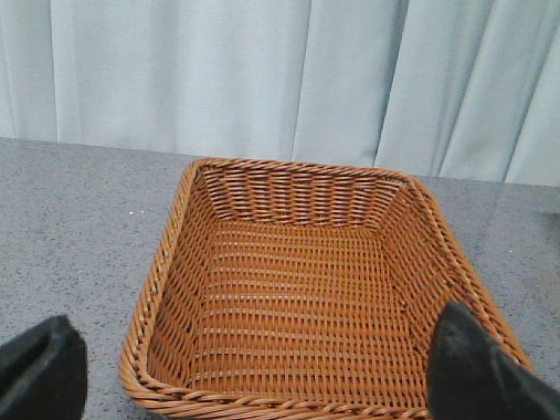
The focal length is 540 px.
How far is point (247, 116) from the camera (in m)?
0.721
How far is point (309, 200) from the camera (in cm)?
56.6
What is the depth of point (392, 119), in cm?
71.0
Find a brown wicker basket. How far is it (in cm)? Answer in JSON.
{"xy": [300, 281], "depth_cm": 47.9}
